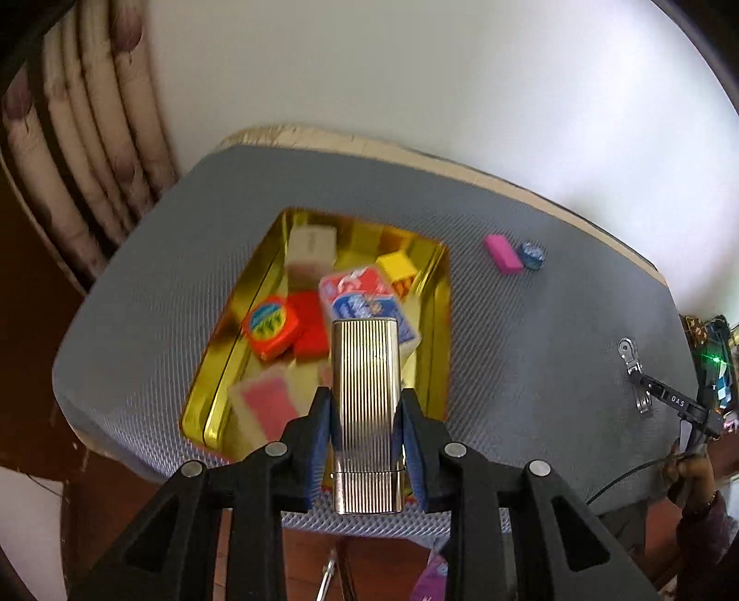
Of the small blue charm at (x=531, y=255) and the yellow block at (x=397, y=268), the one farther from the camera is the small blue charm.
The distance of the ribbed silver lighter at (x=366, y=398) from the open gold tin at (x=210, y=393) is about 15cm.
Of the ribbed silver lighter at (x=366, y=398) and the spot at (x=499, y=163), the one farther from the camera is the spot at (x=499, y=163).
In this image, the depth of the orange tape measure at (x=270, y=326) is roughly 23cm.
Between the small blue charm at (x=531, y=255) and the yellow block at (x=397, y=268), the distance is 21cm.
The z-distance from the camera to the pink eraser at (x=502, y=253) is 34cm.
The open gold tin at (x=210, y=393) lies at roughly 19cm from the camera.
